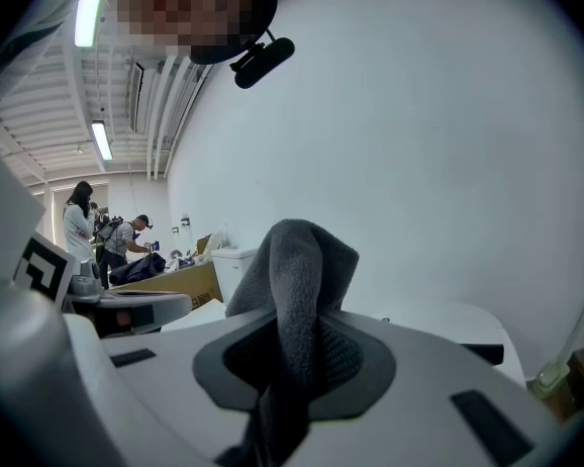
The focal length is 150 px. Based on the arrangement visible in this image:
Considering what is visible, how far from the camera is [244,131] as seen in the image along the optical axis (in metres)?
0.755

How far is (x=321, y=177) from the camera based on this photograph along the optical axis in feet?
1.654

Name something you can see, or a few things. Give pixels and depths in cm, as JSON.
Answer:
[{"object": "cloth", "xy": [298, 274], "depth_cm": 9.4}]

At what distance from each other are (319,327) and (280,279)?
3.9cm

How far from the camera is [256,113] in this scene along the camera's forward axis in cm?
66.7

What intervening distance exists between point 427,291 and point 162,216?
3930 mm

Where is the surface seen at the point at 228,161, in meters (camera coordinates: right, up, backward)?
(-0.405, 0.462, -0.890)

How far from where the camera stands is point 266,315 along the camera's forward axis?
0.280ft

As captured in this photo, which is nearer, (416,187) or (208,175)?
(416,187)

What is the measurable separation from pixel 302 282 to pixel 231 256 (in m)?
0.604

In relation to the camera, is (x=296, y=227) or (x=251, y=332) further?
(x=296, y=227)

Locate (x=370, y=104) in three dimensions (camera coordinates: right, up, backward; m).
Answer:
(0.227, 0.379, -0.340)

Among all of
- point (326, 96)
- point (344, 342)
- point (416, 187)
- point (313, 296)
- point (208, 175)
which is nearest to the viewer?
point (344, 342)

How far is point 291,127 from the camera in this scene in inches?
21.50

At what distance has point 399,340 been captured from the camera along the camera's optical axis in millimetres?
52

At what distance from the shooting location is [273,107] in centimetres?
58.6

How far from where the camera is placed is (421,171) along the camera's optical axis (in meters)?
0.301

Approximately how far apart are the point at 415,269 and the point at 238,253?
612 mm
